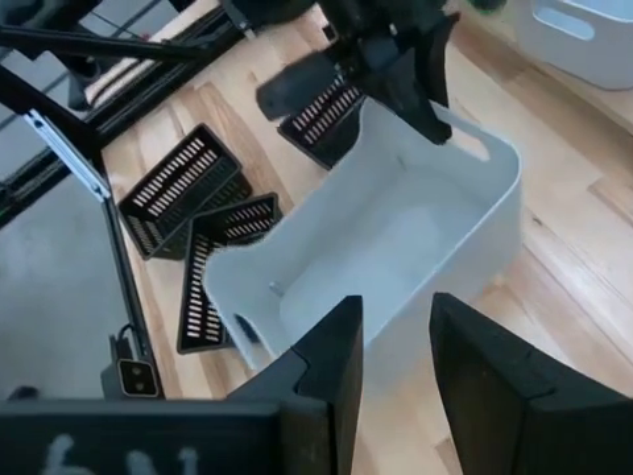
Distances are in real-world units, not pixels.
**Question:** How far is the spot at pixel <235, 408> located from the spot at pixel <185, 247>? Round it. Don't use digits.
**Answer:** fifty-two centimetres

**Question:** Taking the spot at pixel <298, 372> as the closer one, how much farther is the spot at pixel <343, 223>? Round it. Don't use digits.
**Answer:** thirty-four centimetres

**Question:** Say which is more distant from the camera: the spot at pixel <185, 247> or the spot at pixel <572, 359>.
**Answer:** the spot at pixel <185, 247>

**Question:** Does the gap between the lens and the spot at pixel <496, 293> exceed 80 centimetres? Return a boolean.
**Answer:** false

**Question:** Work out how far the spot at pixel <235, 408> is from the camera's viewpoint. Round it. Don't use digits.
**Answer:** four centimetres

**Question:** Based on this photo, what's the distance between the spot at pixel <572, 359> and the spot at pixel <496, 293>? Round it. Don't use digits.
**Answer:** eight centimetres

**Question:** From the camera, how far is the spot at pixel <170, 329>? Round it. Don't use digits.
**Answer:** fifty-two centimetres

